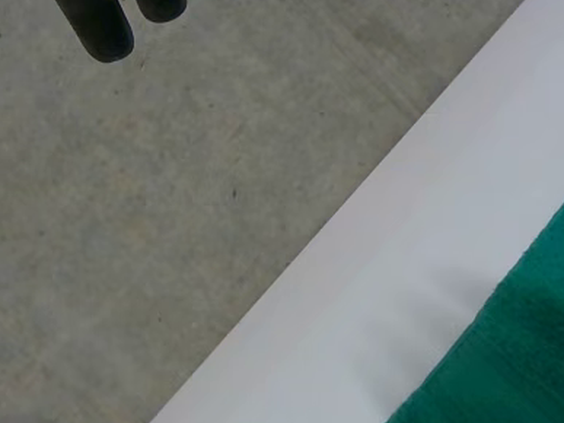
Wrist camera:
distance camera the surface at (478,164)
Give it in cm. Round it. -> 44 cm or so.
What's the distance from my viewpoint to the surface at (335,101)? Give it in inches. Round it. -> Somewhere near 25 in.
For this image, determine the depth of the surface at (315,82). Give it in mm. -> 632 mm from the camera.
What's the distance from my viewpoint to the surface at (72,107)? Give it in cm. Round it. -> It's roughly 59 cm from the lens.
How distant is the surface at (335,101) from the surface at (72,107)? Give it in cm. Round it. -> Estimated: 28 cm.
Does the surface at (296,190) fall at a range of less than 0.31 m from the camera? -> no
